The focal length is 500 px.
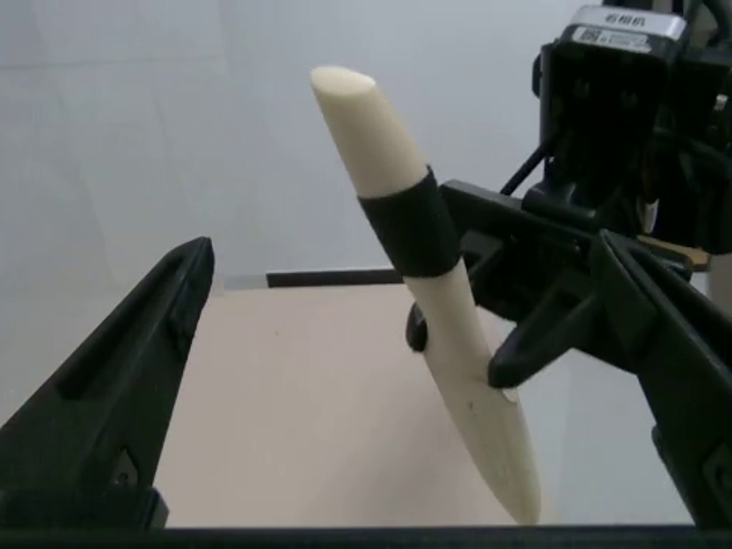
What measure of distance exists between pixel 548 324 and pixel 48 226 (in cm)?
63.7

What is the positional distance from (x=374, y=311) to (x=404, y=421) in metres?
0.262

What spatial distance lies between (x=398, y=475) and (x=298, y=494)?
94 mm

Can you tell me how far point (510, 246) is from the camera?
0.214 m

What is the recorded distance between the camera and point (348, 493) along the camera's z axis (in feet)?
1.474

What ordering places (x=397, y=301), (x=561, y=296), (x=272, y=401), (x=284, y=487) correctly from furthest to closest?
(x=397, y=301) > (x=272, y=401) > (x=284, y=487) > (x=561, y=296)

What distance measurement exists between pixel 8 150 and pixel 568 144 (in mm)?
596

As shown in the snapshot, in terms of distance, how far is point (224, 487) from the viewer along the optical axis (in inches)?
18.46

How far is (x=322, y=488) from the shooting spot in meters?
0.456

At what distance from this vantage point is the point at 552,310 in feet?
0.593

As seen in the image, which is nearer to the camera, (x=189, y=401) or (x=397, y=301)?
(x=189, y=401)

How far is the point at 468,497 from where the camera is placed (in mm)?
431

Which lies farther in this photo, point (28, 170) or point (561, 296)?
point (28, 170)

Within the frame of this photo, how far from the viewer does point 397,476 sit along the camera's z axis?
0.461m

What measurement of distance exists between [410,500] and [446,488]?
3.4cm

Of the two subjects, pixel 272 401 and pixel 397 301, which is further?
pixel 397 301

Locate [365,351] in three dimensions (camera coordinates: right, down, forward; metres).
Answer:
(-0.002, 0.104, 0.666)

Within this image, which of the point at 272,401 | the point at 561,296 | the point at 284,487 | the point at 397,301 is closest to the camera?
the point at 561,296

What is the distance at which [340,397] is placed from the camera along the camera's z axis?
58.0cm

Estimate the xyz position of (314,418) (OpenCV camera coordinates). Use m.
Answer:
(-0.057, 0.160, 0.549)

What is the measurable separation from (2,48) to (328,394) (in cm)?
52.6

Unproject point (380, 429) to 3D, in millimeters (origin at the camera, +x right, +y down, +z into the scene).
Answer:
(15, 164, 523)

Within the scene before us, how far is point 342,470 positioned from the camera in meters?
0.475
